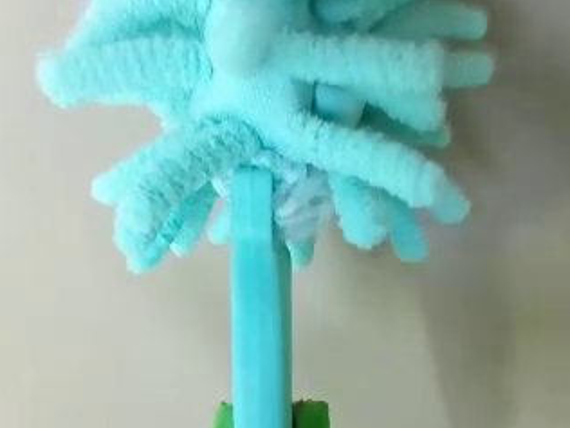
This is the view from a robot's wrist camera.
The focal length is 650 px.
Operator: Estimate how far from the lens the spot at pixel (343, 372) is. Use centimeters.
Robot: Close to 20.4 centimeters.
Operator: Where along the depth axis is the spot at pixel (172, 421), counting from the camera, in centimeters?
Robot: It's roughly 23.3 centimeters from the lens.
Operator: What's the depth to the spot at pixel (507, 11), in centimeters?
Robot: Estimated at 16.7 centimeters.
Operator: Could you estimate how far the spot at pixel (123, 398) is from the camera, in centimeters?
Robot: Maybe 23.9 centimeters.
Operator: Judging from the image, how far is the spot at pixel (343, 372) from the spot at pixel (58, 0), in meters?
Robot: About 0.163 meters.
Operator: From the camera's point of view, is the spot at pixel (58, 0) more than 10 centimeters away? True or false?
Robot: True.
